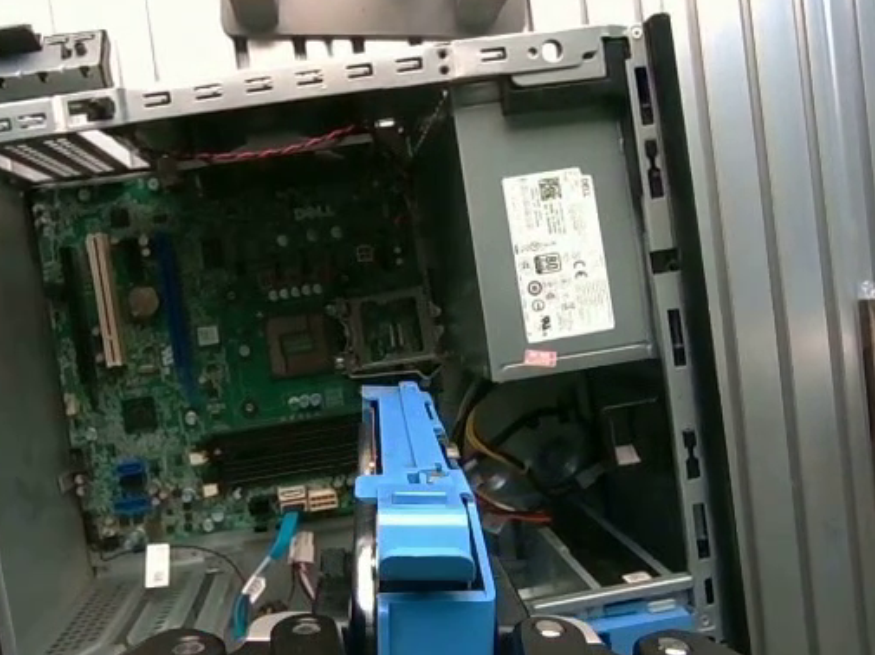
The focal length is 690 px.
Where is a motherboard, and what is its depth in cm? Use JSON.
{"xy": [227, 297], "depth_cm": 45.1}
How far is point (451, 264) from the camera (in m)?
0.383
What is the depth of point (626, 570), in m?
0.349
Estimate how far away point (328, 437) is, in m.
0.457
